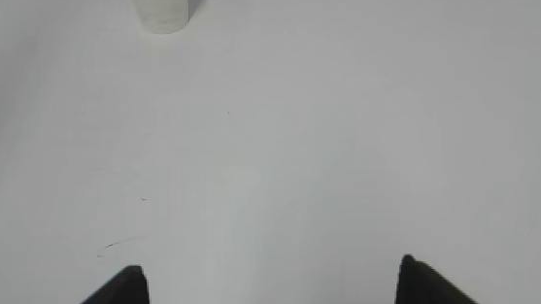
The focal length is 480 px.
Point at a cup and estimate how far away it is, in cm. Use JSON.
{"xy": [161, 4], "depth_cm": 47.8}
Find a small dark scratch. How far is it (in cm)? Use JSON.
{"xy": [120, 243], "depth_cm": 35.3}
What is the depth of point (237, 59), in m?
0.484
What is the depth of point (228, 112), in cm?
43.8
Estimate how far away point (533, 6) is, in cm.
55.0
